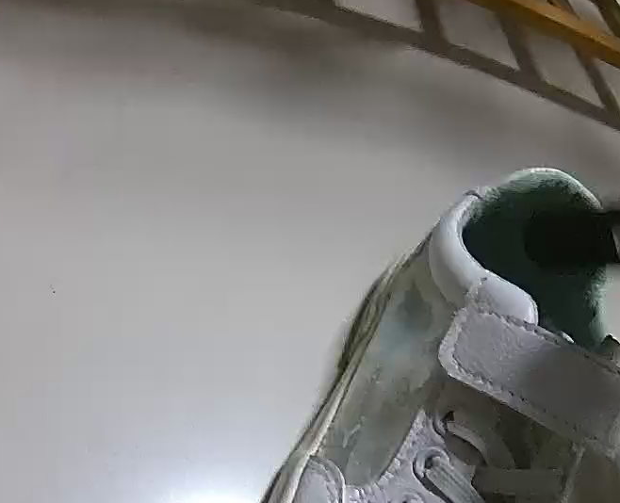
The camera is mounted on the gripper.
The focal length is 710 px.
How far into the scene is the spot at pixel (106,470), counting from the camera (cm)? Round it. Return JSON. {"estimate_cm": 18}
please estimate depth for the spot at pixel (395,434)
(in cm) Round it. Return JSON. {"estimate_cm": 16}
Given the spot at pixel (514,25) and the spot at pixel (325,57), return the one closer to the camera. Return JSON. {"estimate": "spot at pixel (325,57)"}
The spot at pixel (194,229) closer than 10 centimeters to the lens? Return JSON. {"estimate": false}
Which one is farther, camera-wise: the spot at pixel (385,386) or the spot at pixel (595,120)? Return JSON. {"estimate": "spot at pixel (595,120)"}
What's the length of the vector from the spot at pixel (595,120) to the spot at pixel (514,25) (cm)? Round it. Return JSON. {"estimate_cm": 9}
